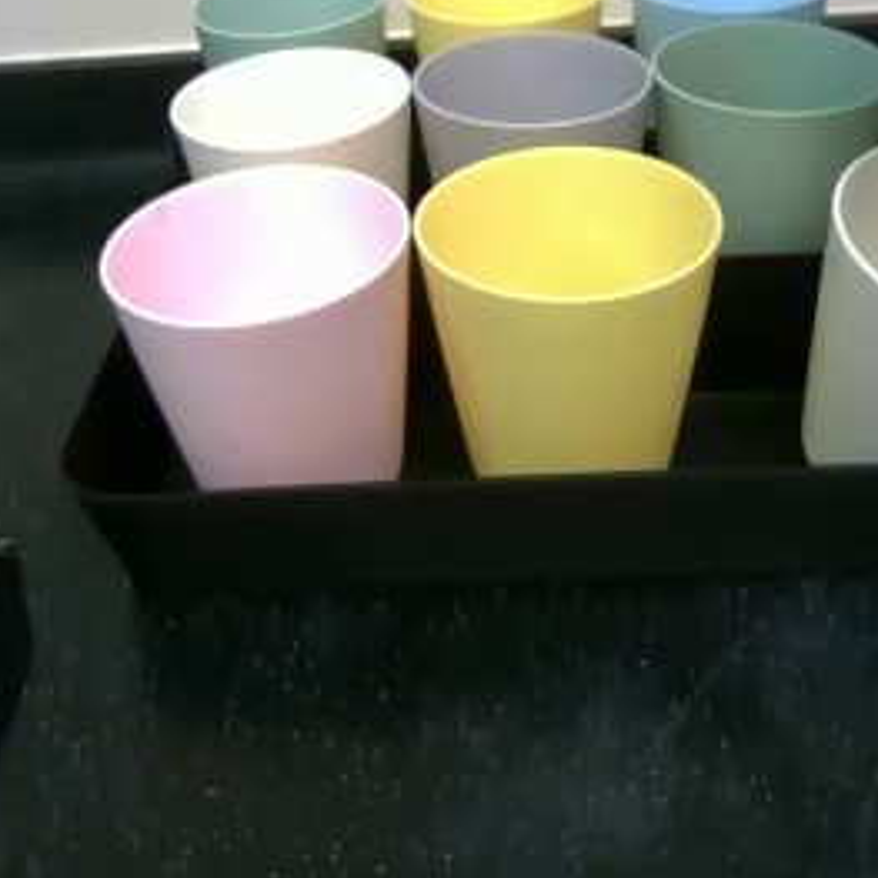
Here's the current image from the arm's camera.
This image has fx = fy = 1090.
**Question:** On a centred gripper, which side is a bumper pad against the pink cup at (x=258, y=262) least needed, left or right?
**Answer:** right

**Question:** To slide the tray at (x=749, y=512) away from the centre of the photo, which side of it should you push on, left or right?
**Answer:** left

**Question:** Does the left side of the frame lie nearer to the tray at (x=749, y=512) than the right side does?
**Answer:** no

**Question:** Suppose the image is mirrored across its vertical midline. Is the pink cup at (x=258, y=262) then left or right of centre?
**Answer:** right

